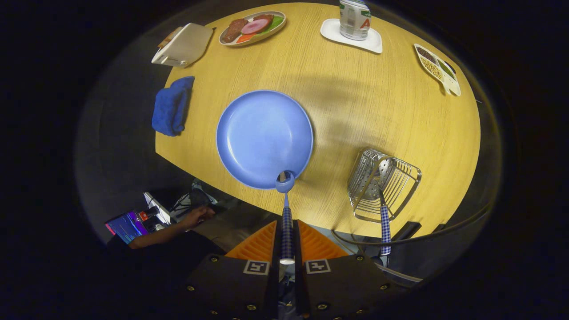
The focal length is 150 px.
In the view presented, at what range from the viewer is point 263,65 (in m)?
0.239

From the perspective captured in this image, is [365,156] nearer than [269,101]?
Yes

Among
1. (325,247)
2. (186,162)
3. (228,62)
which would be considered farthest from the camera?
(186,162)

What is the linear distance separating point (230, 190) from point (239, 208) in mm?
240

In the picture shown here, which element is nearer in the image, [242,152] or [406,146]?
[406,146]

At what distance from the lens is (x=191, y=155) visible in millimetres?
372

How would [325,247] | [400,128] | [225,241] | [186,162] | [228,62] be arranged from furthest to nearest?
[186,162], [225,241], [228,62], [400,128], [325,247]

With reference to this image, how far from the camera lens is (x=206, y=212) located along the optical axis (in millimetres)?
444

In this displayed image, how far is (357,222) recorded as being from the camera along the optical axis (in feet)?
0.927

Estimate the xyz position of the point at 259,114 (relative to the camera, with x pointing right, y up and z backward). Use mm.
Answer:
(-55, 118, -268)

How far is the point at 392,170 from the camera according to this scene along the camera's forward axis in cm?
22.3

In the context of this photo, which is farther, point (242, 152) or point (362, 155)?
point (242, 152)

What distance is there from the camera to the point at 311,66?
0.215m

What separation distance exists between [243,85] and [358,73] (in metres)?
0.241

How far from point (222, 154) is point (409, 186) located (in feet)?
1.366

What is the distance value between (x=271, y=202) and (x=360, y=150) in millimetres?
233

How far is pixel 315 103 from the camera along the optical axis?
0.241 metres

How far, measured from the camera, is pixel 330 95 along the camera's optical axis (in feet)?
0.746

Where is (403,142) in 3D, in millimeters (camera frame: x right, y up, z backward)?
(219, 52, -208)

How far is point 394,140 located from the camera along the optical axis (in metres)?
0.214

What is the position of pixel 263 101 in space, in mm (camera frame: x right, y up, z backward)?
(-46, 144, -254)

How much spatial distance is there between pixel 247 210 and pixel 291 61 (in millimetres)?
584

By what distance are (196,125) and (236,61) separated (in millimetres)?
227
